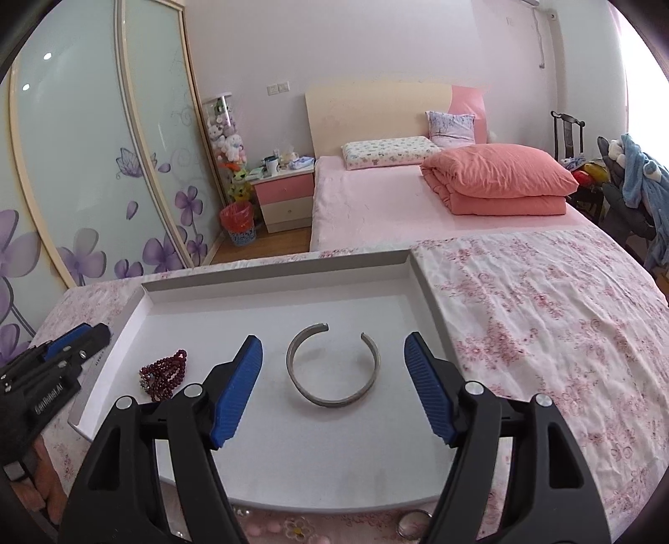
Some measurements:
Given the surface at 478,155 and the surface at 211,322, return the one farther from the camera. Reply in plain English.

Between the surface at 478,155 and the surface at 211,322, the more distant from the lens is the surface at 478,155.

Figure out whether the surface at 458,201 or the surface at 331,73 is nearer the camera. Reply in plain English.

Between the surface at 458,201 and the surface at 331,73, the nearer to the camera turns out to be the surface at 458,201.

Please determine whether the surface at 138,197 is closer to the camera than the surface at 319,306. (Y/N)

N.

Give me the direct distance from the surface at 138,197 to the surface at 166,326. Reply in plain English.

Measured in 3D, the distance from the surface at 138,197 to the surface at 166,326 is 1294 mm.

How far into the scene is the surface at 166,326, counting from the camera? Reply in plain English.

Measured from the camera, the surface at 166,326 is 243 mm away.

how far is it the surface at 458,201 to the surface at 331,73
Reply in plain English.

The surface at 458,201 and the surface at 331,73 sit about 1473 mm from each other.

